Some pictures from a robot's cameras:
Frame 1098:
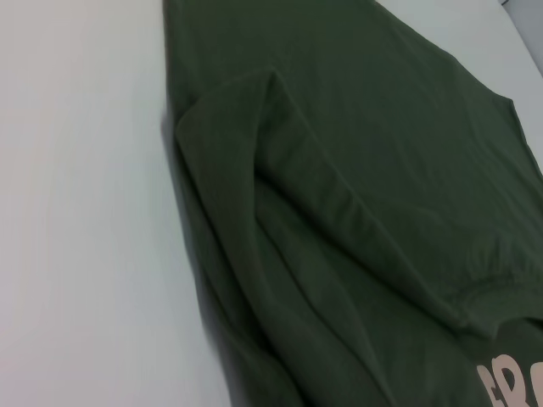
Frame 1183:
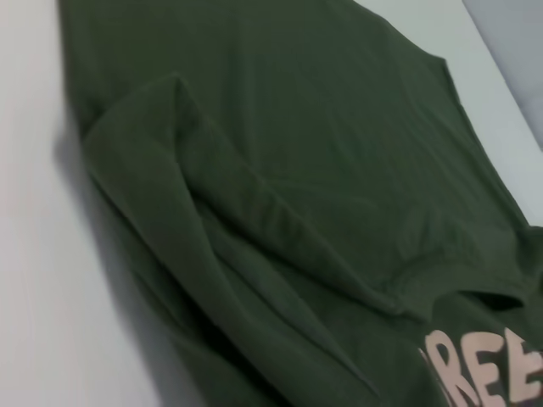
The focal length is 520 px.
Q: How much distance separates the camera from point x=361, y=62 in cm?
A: 49.0 centimeters
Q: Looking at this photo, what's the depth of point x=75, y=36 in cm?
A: 24.9 centimeters
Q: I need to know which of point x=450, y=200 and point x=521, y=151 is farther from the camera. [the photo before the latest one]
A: point x=521, y=151
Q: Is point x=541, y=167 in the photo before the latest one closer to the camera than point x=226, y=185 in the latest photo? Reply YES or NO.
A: NO
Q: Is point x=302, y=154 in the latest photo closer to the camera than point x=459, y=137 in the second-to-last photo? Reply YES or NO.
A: YES
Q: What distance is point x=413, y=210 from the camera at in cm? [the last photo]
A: 39.8 centimeters
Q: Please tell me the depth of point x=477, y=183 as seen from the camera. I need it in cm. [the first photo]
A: 46.0 centimeters
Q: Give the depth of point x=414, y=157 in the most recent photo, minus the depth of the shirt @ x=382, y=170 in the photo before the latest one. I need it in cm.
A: 10.1 centimeters
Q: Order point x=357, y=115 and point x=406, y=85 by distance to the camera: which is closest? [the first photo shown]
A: point x=357, y=115
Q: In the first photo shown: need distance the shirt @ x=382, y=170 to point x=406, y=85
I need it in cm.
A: 14.5 centimeters
